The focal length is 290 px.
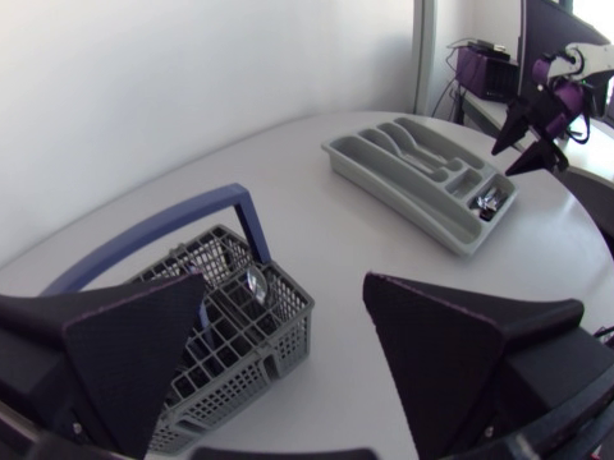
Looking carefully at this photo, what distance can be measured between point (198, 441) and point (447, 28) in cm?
191.8

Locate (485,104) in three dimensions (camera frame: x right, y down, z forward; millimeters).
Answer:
(775, -513, 982)

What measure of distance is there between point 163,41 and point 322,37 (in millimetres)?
480

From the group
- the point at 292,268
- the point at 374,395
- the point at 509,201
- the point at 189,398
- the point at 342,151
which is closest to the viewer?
the point at 189,398

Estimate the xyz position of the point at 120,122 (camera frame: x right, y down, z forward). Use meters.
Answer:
(-0.393, -0.226, 0.493)

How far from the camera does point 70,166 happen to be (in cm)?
45.4

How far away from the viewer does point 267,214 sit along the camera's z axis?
0.51m

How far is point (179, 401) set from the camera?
17.7 cm

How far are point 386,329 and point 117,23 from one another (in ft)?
2.13

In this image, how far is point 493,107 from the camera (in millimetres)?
952

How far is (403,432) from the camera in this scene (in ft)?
0.81

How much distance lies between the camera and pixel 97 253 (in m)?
0.15

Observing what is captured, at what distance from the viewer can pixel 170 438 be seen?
195 millimetres

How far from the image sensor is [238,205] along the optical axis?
0.22 m

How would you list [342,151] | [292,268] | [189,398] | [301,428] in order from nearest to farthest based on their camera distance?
1. [189,398]
2. [301,428]
3. [292,268]
4. [342,151]

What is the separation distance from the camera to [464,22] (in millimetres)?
1323

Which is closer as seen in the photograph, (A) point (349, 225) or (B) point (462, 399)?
(B) point (462, 399)

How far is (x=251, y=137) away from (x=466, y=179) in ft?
1.84

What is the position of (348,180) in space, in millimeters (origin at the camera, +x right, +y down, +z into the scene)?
(84, -98, 572)

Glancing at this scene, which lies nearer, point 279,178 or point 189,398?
point 189,398

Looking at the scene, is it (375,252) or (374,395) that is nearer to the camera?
(374,395)

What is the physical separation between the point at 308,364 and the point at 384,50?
1092mm

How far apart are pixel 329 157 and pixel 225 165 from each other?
23.6 centimetres
